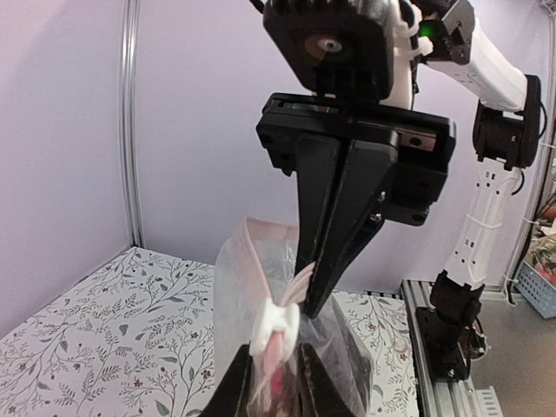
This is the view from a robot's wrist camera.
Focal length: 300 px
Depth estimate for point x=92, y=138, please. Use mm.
Depth: 597 millimeters.
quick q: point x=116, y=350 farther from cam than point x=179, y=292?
No
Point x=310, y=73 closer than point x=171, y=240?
Yes
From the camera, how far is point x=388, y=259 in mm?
Looks like 660 millimeters.
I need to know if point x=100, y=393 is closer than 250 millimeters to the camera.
No
